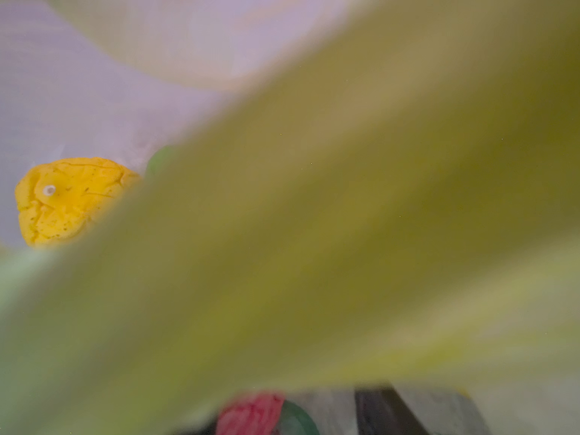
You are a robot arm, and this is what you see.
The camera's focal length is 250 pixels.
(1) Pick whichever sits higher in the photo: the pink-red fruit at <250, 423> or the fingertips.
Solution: the fingertips
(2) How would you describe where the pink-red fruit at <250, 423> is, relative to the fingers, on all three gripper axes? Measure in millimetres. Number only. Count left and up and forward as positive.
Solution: [14, -33, -2]
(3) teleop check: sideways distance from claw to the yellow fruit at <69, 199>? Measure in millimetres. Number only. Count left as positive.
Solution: 140
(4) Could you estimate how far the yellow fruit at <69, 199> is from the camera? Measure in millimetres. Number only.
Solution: 167
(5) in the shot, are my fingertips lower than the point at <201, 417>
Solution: no
